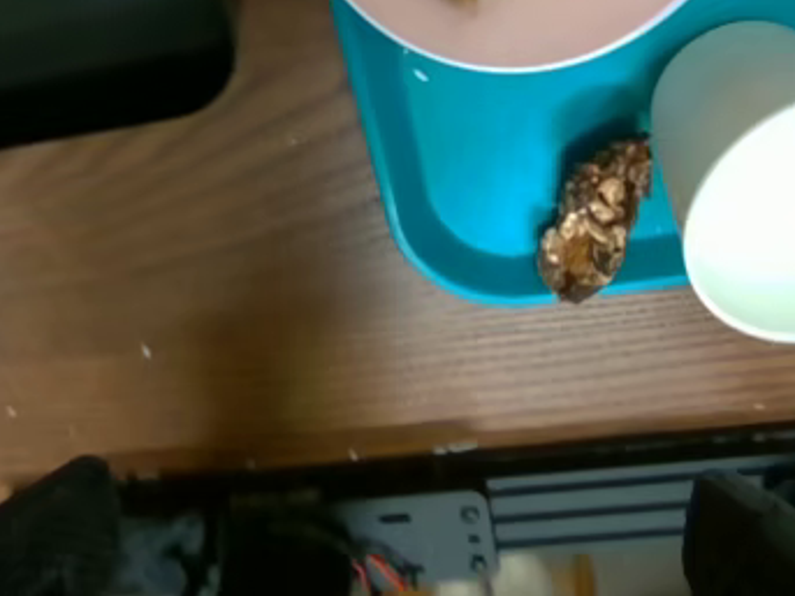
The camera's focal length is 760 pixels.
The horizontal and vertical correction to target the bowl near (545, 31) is 0.041m to the right and 0.028m up.
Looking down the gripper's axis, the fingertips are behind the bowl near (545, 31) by 0.151m.
